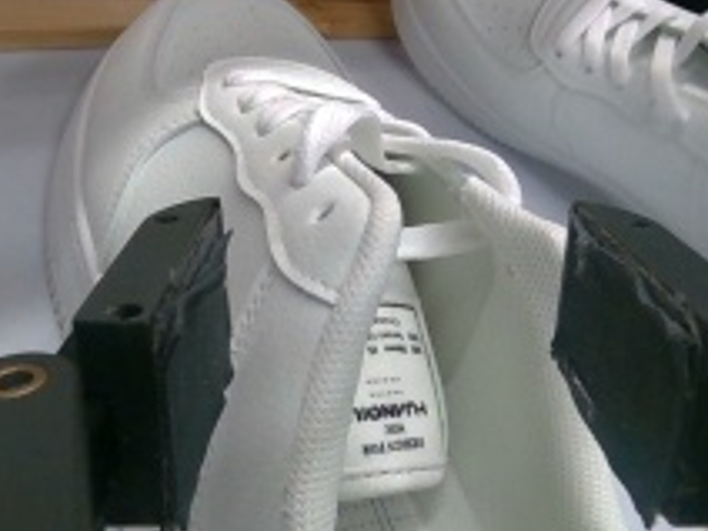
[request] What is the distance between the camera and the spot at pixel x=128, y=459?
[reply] around 81 millimeters
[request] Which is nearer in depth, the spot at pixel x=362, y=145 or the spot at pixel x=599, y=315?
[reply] the spot at pixel x=599, y=315
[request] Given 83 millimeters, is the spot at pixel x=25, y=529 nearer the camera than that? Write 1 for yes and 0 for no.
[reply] 1
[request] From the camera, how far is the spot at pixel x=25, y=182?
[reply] around 232 millimeters
